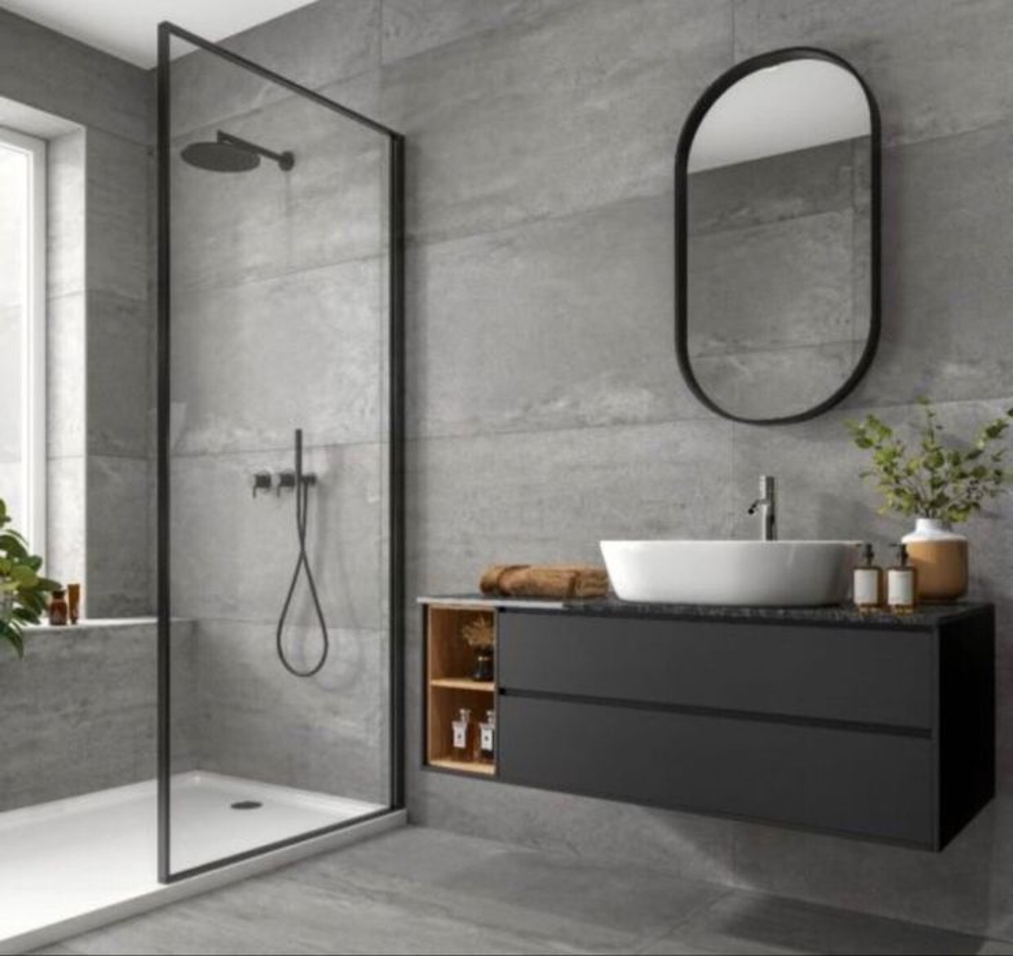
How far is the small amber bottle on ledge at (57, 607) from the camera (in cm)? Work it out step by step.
Edges: (57, 589), (57, 626)
True size ≈ 12.1 cm
Size in pixels = 626 - 589 = 37 px
Focal length ≈ 1100 px
Depth = focal length * true size / size in pixels = 1100 * 12.1 / 37 = 359.7 cm
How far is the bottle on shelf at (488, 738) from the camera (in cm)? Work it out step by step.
Edges: (487, 710), (486, 761)
True size ≈ 13.4 cm
Size in pixels = sqrt((487 - 486)^2 + (761 - 710)^2) = 51 px
Depth = focal length * true size / size in pixels = 1100 * 13.4 / 51 = 289.0 cm
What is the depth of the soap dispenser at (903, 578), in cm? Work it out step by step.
Edges: (901, 543), (901, 612)
True size ≈ 14.0 cm
Size in pixels = 612 - 543 = 69 px
Depth = focal length * true size / size in pixels = 1100 * 14.0 / 69 = 223.2 cm
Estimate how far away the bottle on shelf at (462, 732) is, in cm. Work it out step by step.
Edges: (461, 707), (461, 756)
True size ≈ 13.0 cm
Size in pixels = 756 - 707 = 49 px
Depth = focal length * true size / size in pixels = 1100 * 13.0 / 49 = 291.8 cm
